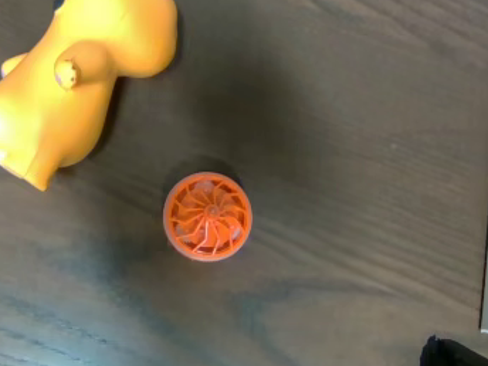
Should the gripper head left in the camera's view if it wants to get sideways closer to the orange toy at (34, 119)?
Yes
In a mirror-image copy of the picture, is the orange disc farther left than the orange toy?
Yes
